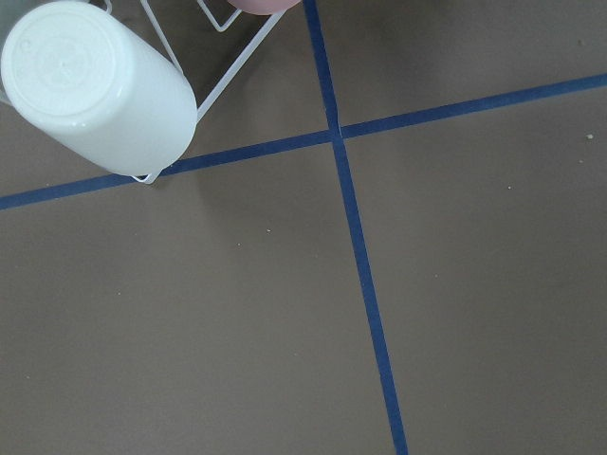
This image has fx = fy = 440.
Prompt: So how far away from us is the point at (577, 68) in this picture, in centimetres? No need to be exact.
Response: approximately 35 centimetres

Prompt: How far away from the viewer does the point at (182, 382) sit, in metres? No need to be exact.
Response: approximately 0.34 metres

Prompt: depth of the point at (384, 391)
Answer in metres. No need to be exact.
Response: approximately 0.35 metres

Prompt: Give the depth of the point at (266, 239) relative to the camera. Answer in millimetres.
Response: approximately 346 millimetres

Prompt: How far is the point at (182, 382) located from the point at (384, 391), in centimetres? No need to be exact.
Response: approximately 16 centimetres

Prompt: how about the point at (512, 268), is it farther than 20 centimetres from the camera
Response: yes

